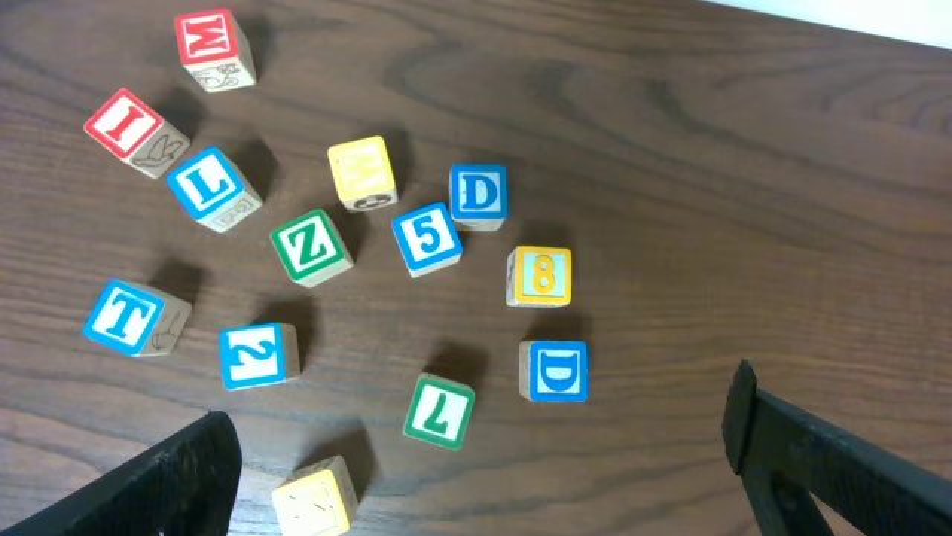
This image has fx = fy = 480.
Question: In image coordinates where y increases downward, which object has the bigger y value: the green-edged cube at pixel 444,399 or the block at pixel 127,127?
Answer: The green-edged cube.

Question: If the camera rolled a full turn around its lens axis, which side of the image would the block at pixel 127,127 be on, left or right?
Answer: Left.

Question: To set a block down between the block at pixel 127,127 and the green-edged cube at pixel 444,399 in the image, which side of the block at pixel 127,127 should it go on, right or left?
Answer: Right.

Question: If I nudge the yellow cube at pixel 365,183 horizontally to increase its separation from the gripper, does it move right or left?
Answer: Left.

